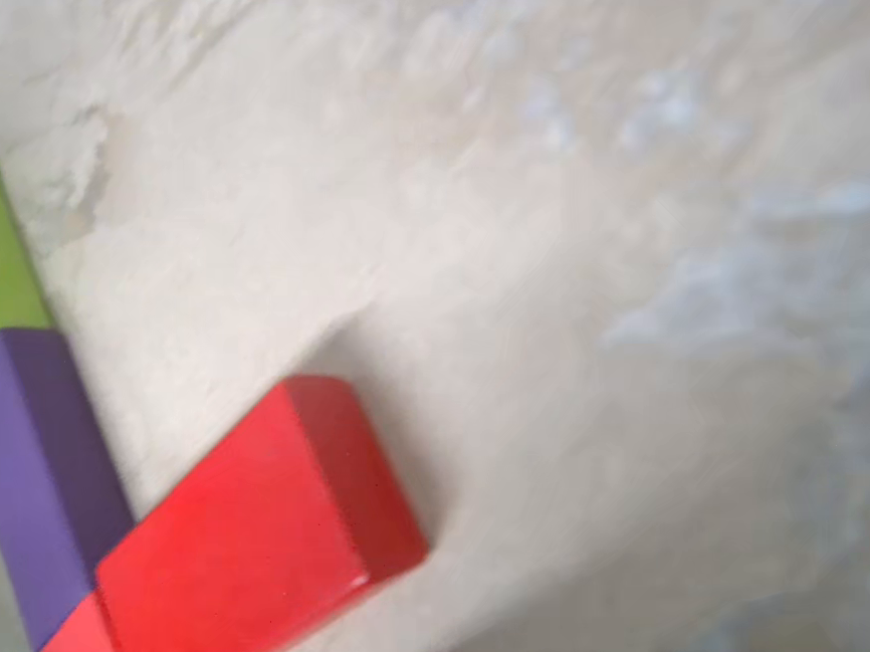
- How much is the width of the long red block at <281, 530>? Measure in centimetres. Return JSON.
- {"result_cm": 3}
